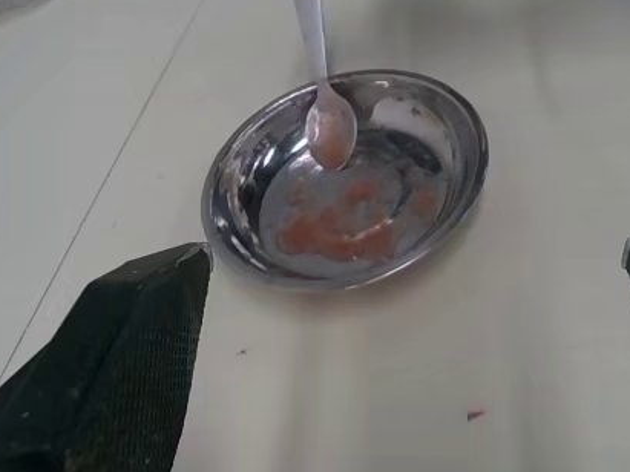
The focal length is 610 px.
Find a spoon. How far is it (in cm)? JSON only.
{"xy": [330, 123], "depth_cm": 32.4}
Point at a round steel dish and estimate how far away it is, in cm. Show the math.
Pixel: (288, 222)
Opposite edges: (206, 228), (485, 135)
Span in pixels = √((485 − 206)² + (228 − 135)²) = 294 px
Physical span ≈ 13.8 cm
Distance = focal length × physical span ÷ span in pixels = 610 × 13.8 ÷ 294 = 28.6 cm
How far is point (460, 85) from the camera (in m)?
0.35
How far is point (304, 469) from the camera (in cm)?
23.0
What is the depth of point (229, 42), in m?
0.45
